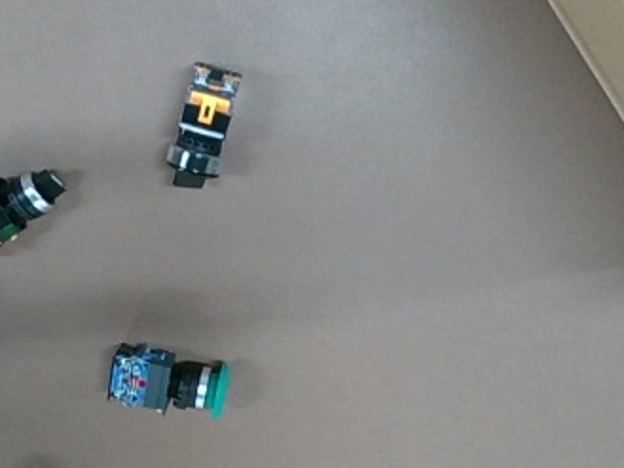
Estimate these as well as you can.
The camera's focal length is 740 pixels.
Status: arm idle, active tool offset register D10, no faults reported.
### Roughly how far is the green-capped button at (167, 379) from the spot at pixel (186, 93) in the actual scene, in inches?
7.4 inches.

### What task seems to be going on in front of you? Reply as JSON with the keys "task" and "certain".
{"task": "possibly picking up or sorting small electrical switches laid out on a flat surface", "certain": false}

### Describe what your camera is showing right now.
Three small electrical parts that look like panel switches or push buttons lie scattered on a plain grey-brown surface, with a pale edge in the top right corner.

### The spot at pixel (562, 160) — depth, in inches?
19.4 inches.

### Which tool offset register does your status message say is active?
Register D10

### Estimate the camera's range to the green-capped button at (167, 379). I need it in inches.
18.8 inches.

